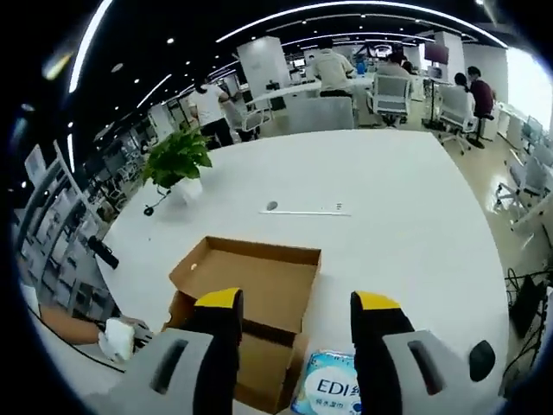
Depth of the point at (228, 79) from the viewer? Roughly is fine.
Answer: 4.51 m.
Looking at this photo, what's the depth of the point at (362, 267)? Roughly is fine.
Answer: 0.38 m.
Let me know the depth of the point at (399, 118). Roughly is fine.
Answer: 1.81 m.
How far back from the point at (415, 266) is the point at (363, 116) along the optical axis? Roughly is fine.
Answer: 1.94 m.
